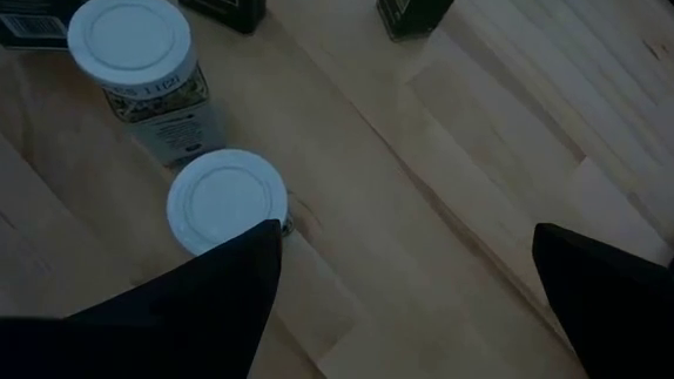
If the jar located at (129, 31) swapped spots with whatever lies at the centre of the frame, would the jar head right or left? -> right
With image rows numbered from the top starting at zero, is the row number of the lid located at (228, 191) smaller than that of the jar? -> no
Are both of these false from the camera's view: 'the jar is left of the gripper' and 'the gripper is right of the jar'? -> no
